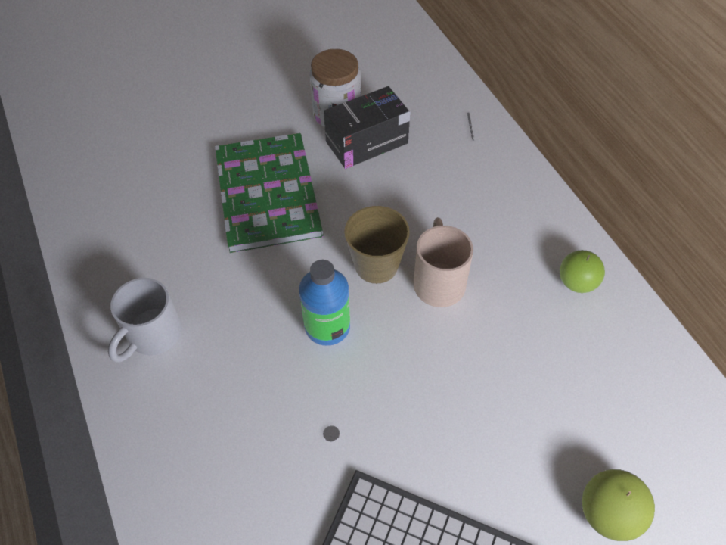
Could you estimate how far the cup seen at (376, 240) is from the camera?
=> 105.9 cm
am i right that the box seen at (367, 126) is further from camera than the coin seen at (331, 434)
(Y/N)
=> Y
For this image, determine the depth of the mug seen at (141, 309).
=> 100.5 cm
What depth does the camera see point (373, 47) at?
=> 133.1 cm
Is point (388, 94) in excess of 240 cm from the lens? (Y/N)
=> N
